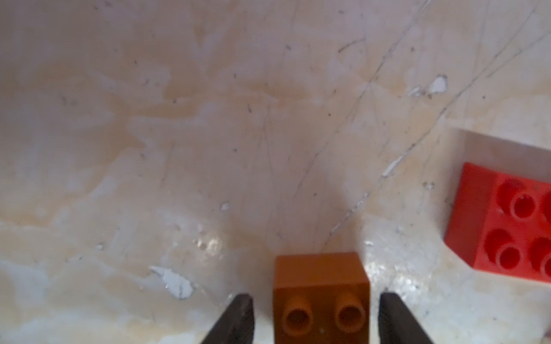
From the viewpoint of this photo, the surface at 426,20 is 9.4 centimetres away.
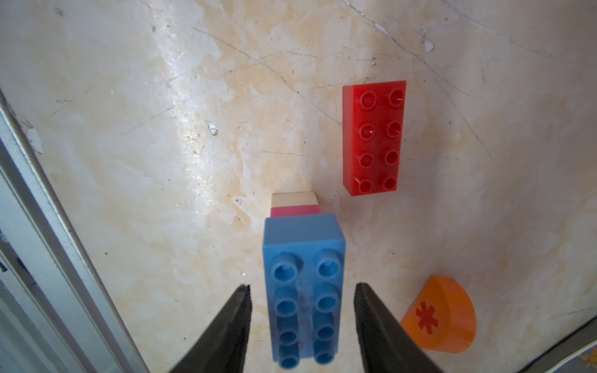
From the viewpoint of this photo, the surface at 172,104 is 12.6 centimetres away.
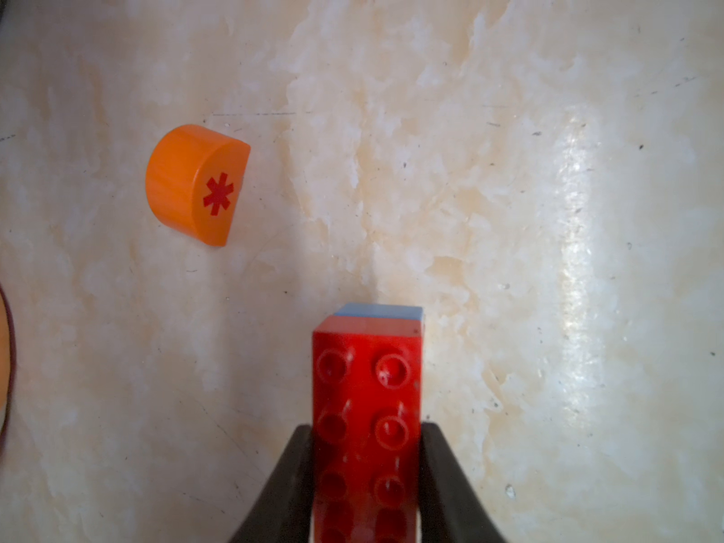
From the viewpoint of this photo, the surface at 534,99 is 15.3 centimetres away.
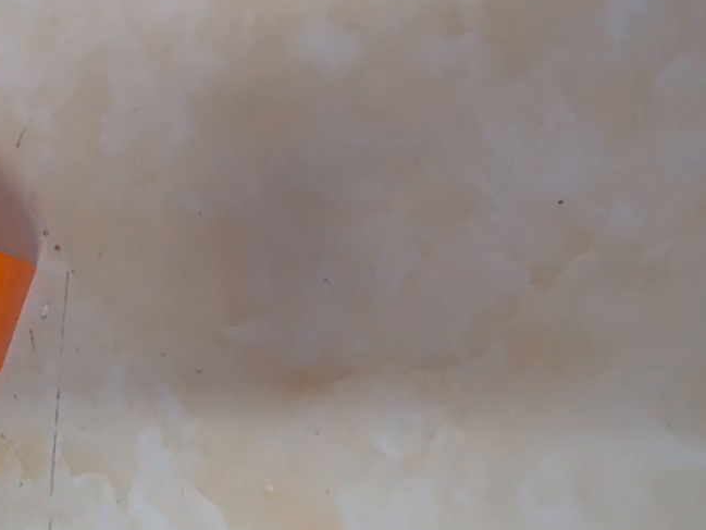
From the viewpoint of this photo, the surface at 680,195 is 21.9 centimetres away.
